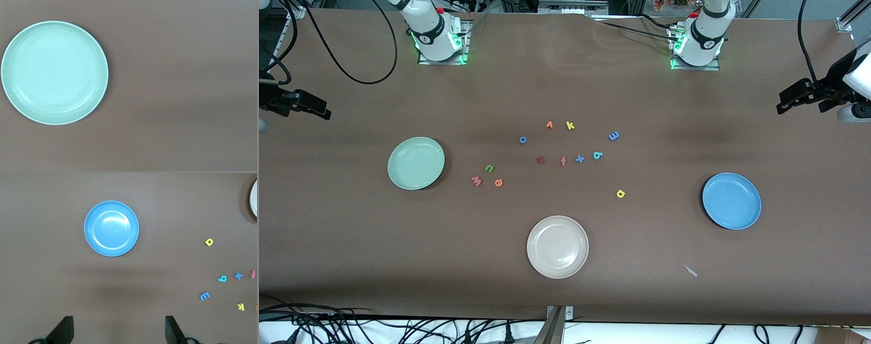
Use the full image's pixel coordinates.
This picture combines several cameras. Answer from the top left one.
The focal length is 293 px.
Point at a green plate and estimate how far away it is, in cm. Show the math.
Pixel: (55, 72)
Edge pixels: (1, 68), (108, 77)
Apparent size = √((108 − 1)² + (77 − 68)²) = 107 px
True size ≈ 19.9 cm
Distance from the camera = focal length × true size ÷ apparent size = 293 × 19.9 ÷ 107 = 54.5 cm
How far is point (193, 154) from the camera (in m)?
0.60
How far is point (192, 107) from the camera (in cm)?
58.1
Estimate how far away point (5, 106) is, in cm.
57.9
